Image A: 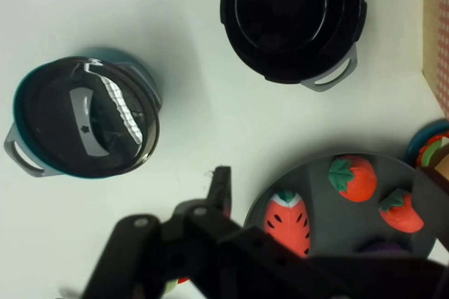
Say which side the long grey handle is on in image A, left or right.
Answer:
right
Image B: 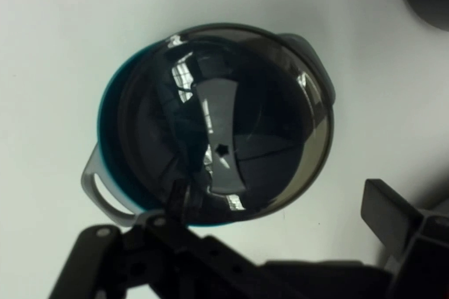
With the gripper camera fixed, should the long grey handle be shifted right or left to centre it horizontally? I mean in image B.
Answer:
right
